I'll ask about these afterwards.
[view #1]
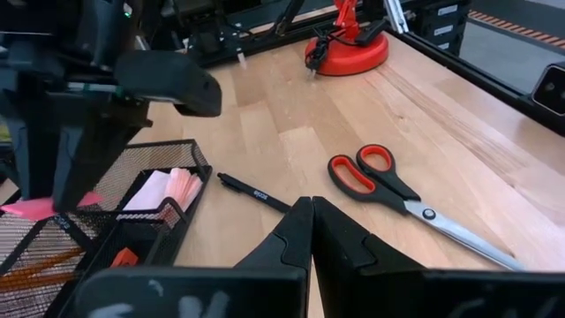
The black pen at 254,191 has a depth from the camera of 311 mm.
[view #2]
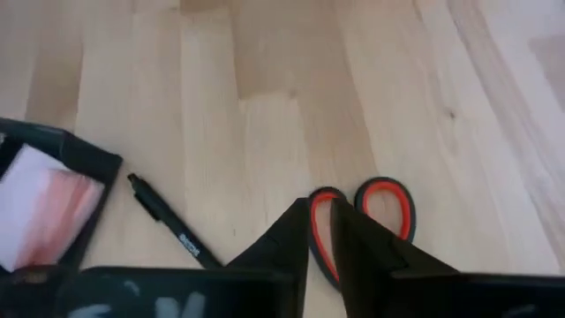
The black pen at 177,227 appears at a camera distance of 193 mm.
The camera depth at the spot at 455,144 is 202 mm.
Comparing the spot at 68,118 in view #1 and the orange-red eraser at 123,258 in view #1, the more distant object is the orange-red eraser at 123,258 in view #1.
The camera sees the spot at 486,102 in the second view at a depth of 210 mm.
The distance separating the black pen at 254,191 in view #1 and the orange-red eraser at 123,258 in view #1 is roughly 140 mm.
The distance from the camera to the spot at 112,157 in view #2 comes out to 214 mm.
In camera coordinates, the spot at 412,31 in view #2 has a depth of 235 mm.
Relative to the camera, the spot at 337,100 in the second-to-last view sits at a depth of 427 mm.
